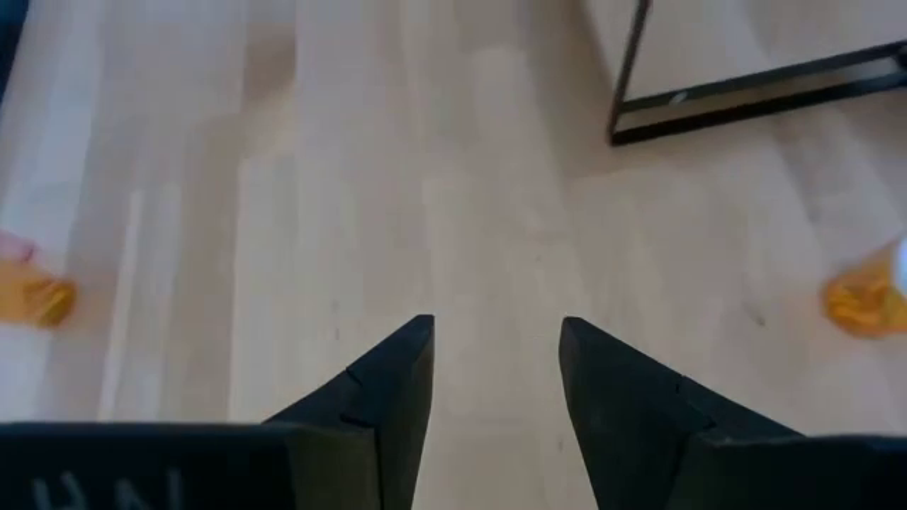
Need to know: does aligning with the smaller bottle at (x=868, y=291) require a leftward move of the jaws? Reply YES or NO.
NO.
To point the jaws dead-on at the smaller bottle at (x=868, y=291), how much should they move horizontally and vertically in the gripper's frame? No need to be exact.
Right 20 cm; down 4 cm.
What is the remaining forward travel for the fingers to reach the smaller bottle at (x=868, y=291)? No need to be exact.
12 cm.
